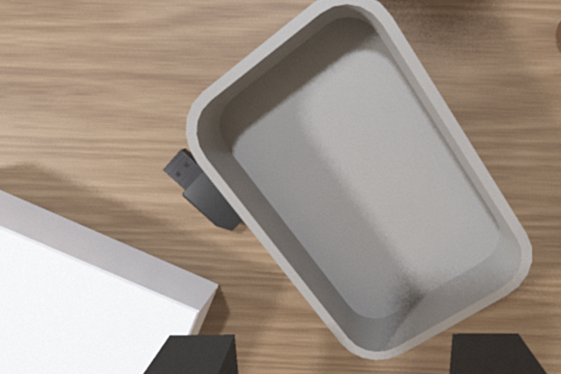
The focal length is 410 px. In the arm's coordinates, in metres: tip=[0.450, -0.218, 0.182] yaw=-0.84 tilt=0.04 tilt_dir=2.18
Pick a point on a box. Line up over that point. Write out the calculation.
Box: at (40, 318)
Where the gripper would land: (351, 231)
Error right in the image ≈ -0.126 m
Error up in the image ≈ -0.031 m
Image right, in the arm's axes = (cos(yaw), sin(yaw)) = (cos(-0.84), sin(-0.84)) = (0.667, -0.745)
Image up, in the arm's axes = (-sin(yaw), cos(yaw)) = (0.745, 0.667)
Move = error right × image right + error up × image up = -0.126 × (0.667, -0.745) + (-0.031) × (0.745, 0.667) = (-0.107, 0.073) m
New position = tip + move = (0.450, -0.218) + (-0.107, 0.073) = (0.343, -0.145) m
Distance to move = √((-0.107)² + 0.073²) = 0.130 m
Already lined up (within 0.02 m)? 0.130 ≥ 0.02, so no
